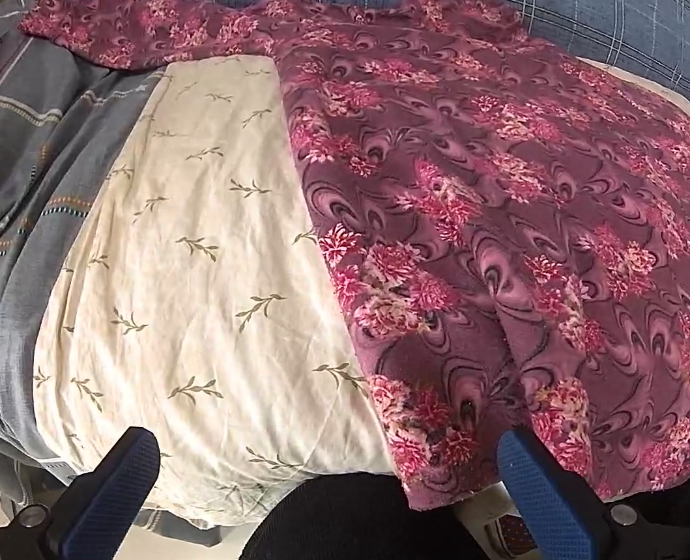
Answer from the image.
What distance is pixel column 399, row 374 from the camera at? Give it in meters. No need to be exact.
roughly 0.16 m
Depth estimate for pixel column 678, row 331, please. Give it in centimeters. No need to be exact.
roughly 19 cm
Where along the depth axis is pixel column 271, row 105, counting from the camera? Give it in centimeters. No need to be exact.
roughly 27 cm
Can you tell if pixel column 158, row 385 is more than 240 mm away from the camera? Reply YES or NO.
NO
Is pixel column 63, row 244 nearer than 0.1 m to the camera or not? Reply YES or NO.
NO
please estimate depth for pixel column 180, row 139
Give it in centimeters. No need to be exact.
roughly 25 cm
